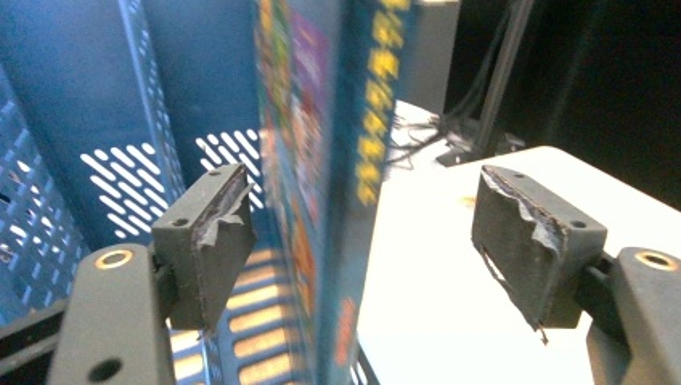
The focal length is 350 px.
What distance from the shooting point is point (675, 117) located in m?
1.070

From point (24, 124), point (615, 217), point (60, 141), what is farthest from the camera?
point (615, 217)

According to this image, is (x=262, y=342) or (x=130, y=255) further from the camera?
(x=262, y=342)

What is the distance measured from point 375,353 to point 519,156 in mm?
431

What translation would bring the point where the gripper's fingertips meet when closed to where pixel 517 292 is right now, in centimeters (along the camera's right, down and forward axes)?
(3.4, 1.9, -2.6)

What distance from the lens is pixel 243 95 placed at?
0.274 metres

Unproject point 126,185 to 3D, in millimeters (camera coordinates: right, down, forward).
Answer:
(-177, -6, 288)

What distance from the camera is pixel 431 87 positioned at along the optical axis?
1.759m

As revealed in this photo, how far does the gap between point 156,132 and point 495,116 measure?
5.032ft

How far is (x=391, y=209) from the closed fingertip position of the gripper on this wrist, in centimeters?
32.7

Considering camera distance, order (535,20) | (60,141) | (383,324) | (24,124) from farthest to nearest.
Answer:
(535,20)
(383,324)
(60,141)
(24,124)

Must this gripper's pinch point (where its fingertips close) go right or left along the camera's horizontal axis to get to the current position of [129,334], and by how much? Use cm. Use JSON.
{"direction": "left", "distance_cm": 4.3}

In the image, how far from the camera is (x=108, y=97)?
24.5cm

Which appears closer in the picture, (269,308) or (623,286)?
(623,286)

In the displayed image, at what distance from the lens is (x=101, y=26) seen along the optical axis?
0.723 feet

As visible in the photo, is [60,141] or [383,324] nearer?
[60,141]

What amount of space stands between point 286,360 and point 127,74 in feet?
0.795

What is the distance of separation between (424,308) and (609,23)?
4.475 feet

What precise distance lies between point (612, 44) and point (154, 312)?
1556 millimetres

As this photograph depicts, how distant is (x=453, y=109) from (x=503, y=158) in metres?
1.264

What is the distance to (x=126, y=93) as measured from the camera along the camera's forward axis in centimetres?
24.9

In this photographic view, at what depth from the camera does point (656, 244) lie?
0.403 m

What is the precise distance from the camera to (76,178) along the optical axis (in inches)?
10.61

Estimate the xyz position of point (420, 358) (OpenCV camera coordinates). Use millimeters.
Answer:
(66, 135, 279)

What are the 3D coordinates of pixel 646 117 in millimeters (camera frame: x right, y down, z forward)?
(1014, -244, 1136)

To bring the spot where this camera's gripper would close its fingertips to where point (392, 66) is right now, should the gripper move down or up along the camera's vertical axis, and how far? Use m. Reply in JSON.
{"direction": "up", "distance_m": 0.027}

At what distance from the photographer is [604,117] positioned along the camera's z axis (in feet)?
4.084
